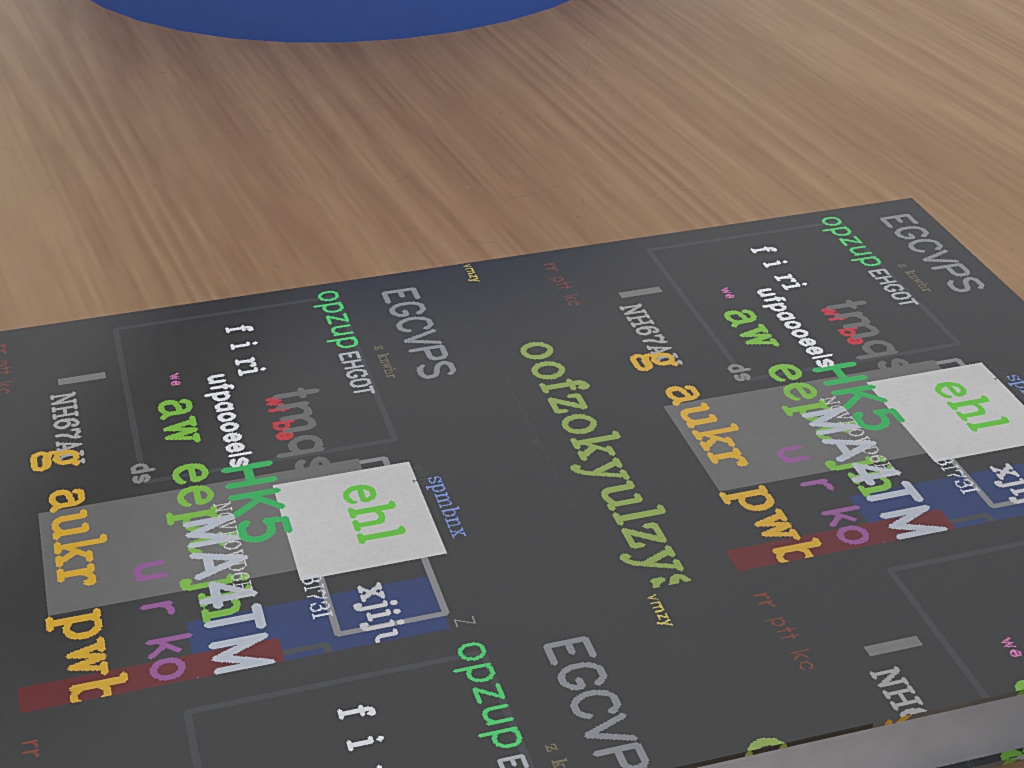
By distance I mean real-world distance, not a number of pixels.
The estimated distance from the point at (283, 710) to the point at (535, 423) is 8.1cm.
Of the point at (535, 423) and the point at (330, 252), the one in front from the camera's view is the point at (535, 423).
distance from the point at (330, 252) to the point at (119, 387) is roughly 8.6cm
The point at (283, 710) appears at a camera distance of 24.3cm.
The range from the camera to the point at (537, 653) is 25.3cm.
Depth comparison of the point at (755, 483) and the point at (663, 65): the farther is the point at (663, 65).
From the viewpoint of this photo, the point at (119, 387) is 31.4cm away.
